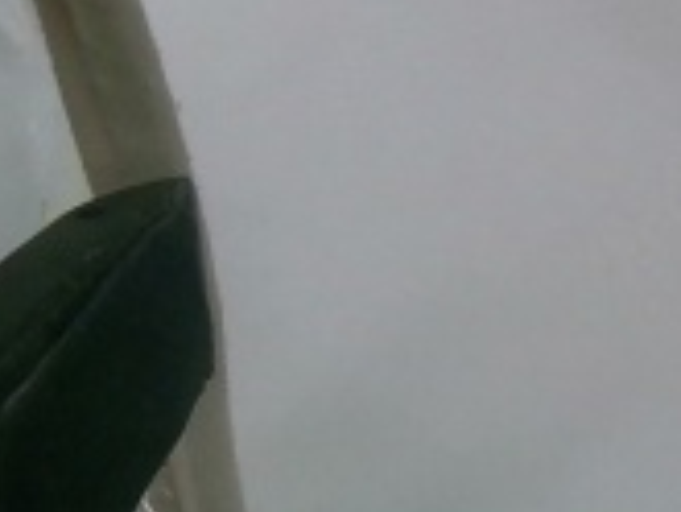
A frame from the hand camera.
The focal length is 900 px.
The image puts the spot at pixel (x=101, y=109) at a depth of 3.9 inches.
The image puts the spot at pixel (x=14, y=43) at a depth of 13.0 inches.
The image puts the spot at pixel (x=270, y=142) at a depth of 12.3 inches.
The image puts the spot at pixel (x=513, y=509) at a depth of 9.1 inches.
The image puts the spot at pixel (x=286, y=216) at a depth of 11.5 inches.
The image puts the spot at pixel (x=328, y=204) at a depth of 11.7 inches.
